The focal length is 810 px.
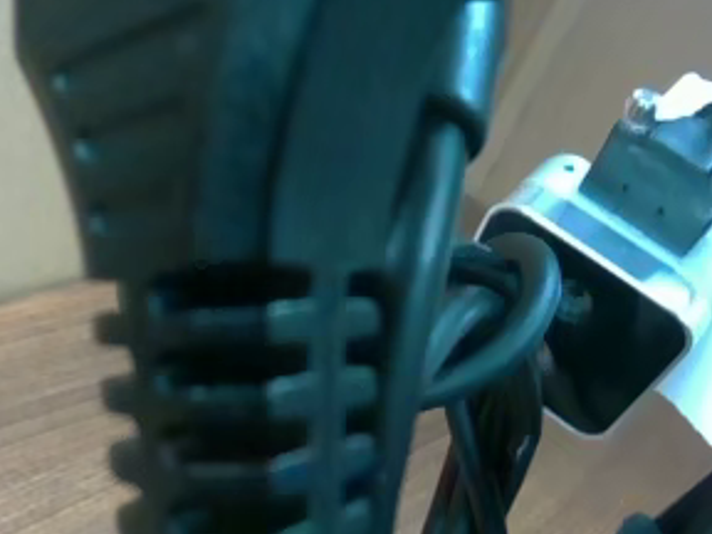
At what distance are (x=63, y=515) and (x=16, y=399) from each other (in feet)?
0.29

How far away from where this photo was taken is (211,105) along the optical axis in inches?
1.86

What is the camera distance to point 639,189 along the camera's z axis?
0.528ft

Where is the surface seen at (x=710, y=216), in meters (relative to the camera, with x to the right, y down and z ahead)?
(0.067, -0.010, 0.160)

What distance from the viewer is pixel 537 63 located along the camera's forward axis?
2.881ft

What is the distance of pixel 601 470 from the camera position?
63.7cm

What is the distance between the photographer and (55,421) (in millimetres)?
469

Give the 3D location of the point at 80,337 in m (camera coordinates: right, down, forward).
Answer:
(-0.190, 0.049, 0.534)

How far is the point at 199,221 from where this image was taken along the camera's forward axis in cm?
4.9

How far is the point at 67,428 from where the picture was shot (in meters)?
0.47

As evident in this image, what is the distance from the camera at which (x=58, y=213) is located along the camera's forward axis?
1.741 feet

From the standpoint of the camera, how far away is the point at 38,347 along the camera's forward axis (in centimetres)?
51.1

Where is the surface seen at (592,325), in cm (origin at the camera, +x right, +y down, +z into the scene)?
(4.6, 1.1, 16.3)
